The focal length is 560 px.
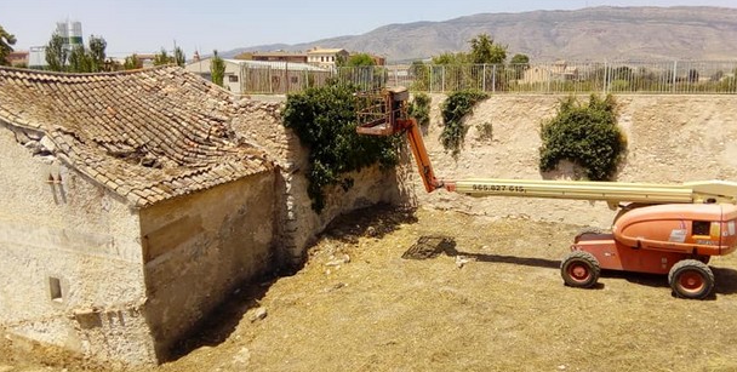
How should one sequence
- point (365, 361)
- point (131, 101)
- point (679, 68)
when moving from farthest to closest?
point (679, 68) → point (131, 101) → point (365, 361)

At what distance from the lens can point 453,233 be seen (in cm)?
1574

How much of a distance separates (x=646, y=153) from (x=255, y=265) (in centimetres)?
1087

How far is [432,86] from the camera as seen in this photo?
1926 cm

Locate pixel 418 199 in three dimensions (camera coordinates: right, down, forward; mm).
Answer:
(1624, 428, 17938)

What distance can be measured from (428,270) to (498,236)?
313cm

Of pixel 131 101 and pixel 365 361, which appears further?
pixel 131 101

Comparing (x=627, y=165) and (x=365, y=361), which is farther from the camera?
(x=627, y=165)

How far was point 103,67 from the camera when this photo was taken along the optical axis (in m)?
37.1

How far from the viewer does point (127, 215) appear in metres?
9.94

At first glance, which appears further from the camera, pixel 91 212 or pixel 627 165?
pixel 627 165

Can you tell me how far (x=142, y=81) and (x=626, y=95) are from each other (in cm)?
1332

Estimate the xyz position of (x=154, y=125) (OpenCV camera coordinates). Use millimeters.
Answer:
(-4995, -1418, 13152)

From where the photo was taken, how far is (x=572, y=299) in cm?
1103

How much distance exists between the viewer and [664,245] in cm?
1081

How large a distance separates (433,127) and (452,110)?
916 mm

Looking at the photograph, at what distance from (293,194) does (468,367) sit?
685 cm

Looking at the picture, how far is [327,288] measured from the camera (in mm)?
12640

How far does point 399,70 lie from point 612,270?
10.9m

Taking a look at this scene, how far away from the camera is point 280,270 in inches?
565

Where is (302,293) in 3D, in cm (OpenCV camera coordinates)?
(-148, 242, 1259)

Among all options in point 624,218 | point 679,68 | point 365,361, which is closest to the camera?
point 365,361

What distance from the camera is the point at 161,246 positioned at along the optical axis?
10524 mm
